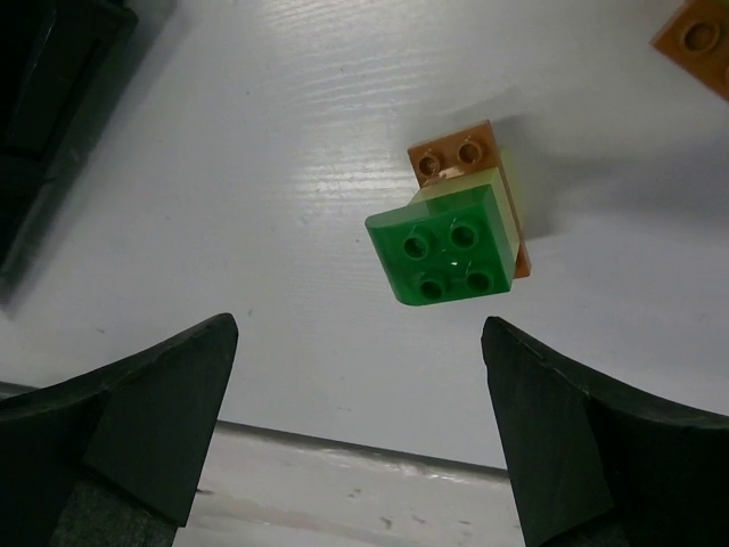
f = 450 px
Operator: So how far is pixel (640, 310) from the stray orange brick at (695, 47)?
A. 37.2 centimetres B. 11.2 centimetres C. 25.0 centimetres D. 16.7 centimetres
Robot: B. 11.2 centimetres
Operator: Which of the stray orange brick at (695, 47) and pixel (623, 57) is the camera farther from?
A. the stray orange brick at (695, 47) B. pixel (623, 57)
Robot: B. pixel (623, 57)
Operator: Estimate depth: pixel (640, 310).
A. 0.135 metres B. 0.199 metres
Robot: B. 0.199 metres
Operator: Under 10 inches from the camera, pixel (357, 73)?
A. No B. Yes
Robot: B. Yes
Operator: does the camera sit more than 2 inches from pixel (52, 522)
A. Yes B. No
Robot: A. Yes
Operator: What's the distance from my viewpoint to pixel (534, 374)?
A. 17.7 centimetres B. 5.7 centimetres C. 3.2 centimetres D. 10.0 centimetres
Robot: D. 10.0 centimetres
